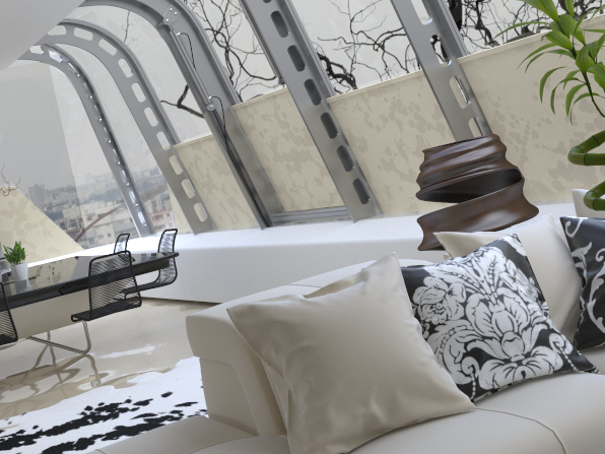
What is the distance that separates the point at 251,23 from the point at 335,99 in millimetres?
884

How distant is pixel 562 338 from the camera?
118 inches

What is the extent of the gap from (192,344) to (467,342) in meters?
1.07

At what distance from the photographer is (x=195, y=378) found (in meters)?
6.15

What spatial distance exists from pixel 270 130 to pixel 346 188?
3.77 ft

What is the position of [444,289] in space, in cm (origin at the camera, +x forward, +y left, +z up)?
(301, -46, -20)

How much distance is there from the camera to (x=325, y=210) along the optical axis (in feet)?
25.7

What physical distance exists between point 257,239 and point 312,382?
565cm

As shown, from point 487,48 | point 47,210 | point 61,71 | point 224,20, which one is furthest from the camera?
point 47,210

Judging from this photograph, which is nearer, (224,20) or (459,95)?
(459,95)

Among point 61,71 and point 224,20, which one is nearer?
point 224,20

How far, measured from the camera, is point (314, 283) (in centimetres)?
353

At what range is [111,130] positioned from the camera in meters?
11.1

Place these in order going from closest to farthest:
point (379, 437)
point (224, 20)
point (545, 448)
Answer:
point (545, 448)
point (379, 437)
point (224, 20)

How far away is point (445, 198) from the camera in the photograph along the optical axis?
5297 millimetres

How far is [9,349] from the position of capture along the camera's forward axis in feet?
30.3

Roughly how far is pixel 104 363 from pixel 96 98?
447 centimetres

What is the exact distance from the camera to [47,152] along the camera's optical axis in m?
11.0

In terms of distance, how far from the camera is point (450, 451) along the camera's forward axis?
2.52 m

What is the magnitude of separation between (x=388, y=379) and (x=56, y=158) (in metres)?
9.03

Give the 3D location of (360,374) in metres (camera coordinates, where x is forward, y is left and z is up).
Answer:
(2.71, -0.17, -0.43)

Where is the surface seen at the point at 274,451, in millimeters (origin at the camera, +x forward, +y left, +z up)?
(2786, 88, -681)

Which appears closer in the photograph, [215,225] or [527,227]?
[527,227]
